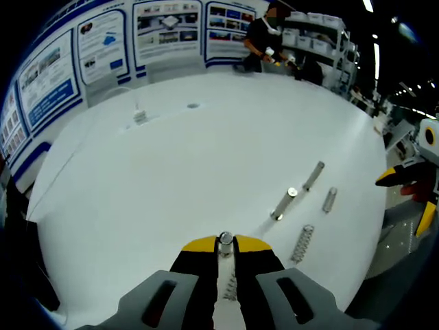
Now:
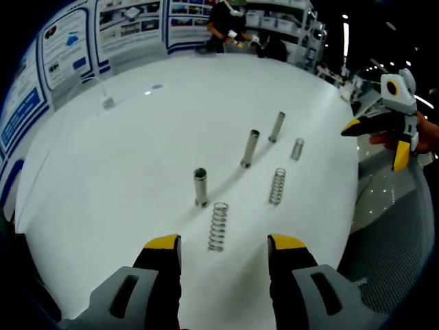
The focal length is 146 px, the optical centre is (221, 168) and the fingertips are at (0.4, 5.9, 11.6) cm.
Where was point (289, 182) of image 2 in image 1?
[315, 238]
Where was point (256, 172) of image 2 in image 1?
[286, 224]
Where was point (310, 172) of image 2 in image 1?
[337, 227]
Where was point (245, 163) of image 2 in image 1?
[275, 216]
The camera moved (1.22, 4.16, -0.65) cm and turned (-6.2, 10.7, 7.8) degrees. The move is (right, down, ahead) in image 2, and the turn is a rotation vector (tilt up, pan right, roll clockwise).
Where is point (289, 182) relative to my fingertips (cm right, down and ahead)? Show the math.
Same point in image 1: (315, 238)
Lens distortion: too large to triangulate
Estimated depth ≈ 19.5 cm
Right of the camera ≈ 9.9 cm
Down from the camera ≈ 2.0 cm
Offset = (right, down, depth) − fingertips = (9.9, 2.0, 19.5) − (0.4, 5.9, 11.6) = (9.5, -3.9, 7.9) cm
If I closed now, would that point be between the fingertips? no
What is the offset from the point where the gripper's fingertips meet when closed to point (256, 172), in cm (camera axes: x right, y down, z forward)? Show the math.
Same point in image 1: (286, 224)
Lens distortion: too large to triangulate
Estimated depth ≈ 20.2 cm
Right of the camera ≈ 5.0 cm
Down from the camera ≈ 0.5 cm
Offset = (right, down, depth) − fingertips = (5.0, 0.5, 20.2) − (0.4, 5.9, 11.6) = (4.6, -5.4, 8.6) cm
If I closed now, would that point be between the fingertips? no
